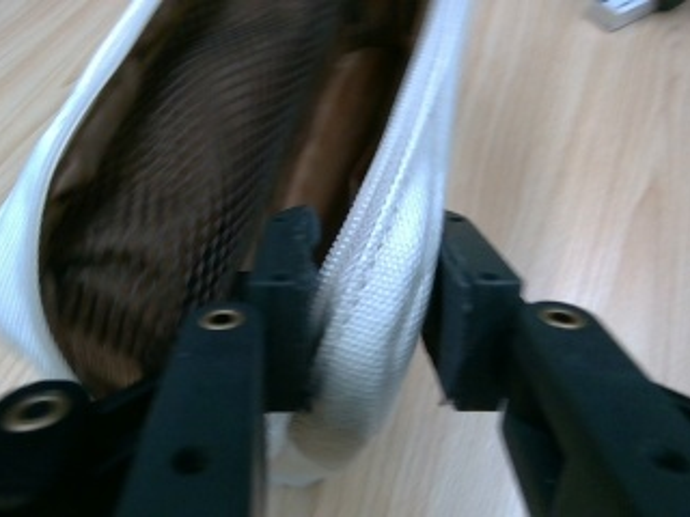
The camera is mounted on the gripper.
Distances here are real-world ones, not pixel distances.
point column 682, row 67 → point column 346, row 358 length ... 26 centimeters.
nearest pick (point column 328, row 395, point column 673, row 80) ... Point column 328, row 395.
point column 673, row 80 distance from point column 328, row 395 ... 26 centimeters.
